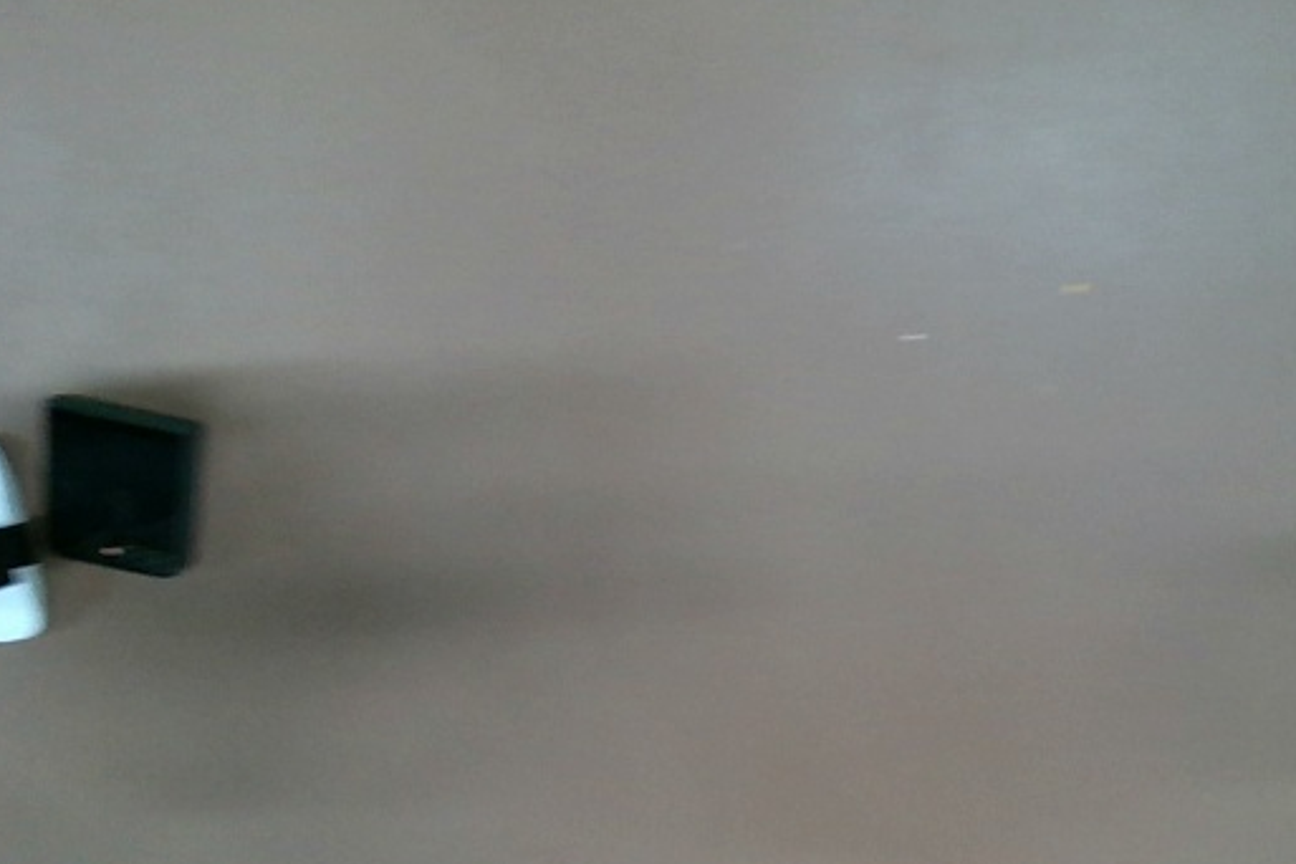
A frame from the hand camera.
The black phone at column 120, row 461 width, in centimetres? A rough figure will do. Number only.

7

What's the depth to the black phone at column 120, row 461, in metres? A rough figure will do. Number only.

0.49

